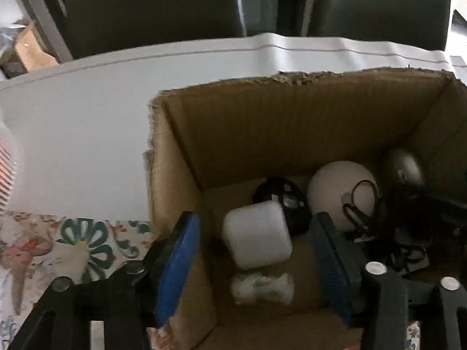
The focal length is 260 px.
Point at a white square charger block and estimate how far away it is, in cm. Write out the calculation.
Pixel: (256, 236)
Endpoints: (225, 243), (287, 228)
Span in pixels = √((287 - 225)² + (243 - 228)²) = 64 px
Real span ≈ 4.6 cm
Distance from the camera = focal length × real span / span in pixels = 260 × 4.6 / 64 = 18.7 cm
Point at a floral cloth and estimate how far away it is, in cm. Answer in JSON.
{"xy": [41, 248], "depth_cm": 19.7}
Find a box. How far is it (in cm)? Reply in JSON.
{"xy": [225, 136], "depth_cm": 19.1}
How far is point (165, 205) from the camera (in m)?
0.124
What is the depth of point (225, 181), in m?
0.259
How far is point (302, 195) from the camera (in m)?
0.243
